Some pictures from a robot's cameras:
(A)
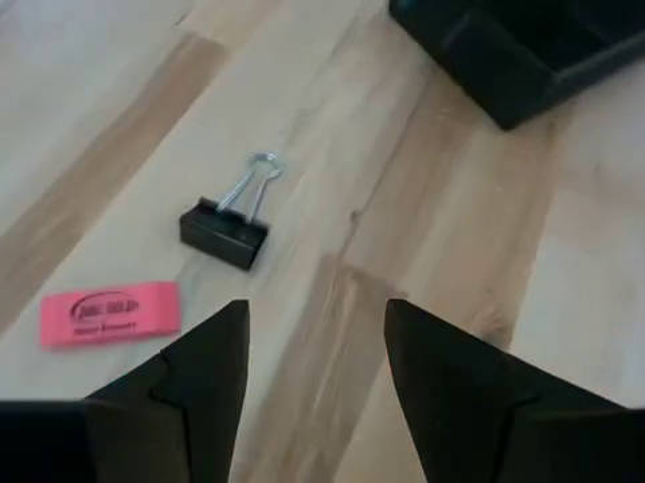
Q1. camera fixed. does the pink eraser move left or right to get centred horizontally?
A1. right

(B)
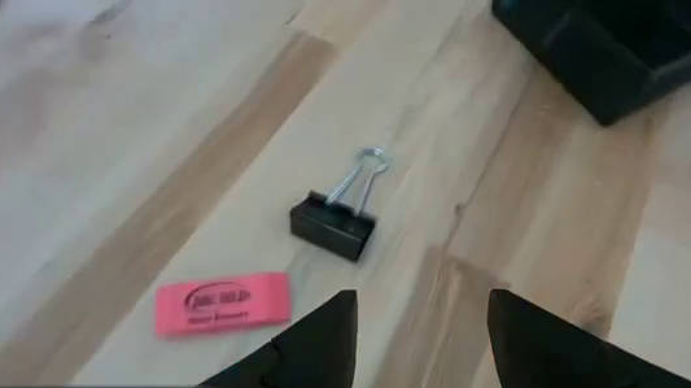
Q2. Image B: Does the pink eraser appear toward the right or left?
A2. left

